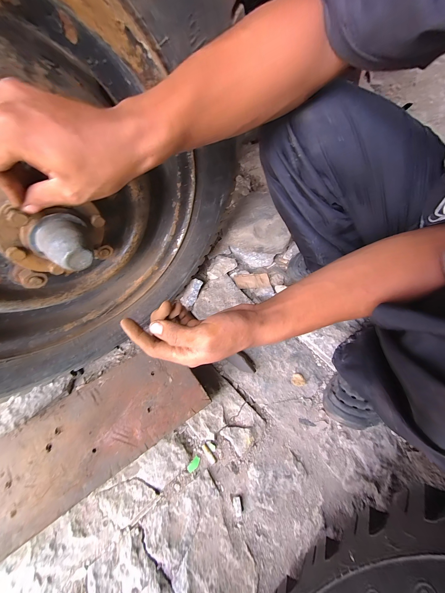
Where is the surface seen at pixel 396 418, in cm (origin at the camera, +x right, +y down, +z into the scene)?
(14.3, 10.0, 18.0)

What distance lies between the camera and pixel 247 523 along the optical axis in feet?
1.254

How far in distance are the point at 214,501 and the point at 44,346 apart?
40.7 centimetres

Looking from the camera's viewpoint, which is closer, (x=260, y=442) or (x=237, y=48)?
(x=237, y=48)

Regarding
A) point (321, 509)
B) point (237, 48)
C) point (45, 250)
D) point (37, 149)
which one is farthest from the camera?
point (321, 509)

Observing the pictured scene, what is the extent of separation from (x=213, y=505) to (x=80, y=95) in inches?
24.37

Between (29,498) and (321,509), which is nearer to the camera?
(29,498)

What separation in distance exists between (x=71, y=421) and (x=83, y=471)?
80mm

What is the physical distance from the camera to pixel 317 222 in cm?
40.7

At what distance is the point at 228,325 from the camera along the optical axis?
0.714 feet

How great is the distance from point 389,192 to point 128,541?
0.718m

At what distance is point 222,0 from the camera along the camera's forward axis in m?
0.235

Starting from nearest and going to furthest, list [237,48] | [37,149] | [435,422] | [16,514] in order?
1. [435,422]
2. [37,149]
3. [237,48]
4. [16,514]

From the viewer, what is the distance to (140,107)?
19.6 cm

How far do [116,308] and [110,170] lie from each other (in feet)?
1.044

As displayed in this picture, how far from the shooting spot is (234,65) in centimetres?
20.4

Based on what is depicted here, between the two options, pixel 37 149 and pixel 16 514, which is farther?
pixel 16 514

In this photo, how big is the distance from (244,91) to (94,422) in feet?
1.692

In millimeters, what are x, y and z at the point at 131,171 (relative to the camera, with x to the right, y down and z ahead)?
(-86, -118, 207)

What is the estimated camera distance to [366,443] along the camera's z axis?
42.5cm

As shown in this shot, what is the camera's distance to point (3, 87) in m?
0.159

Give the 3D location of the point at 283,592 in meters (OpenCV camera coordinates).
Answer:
(0.084, 0.405, 0.299)

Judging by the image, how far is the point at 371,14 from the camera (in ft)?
0.619
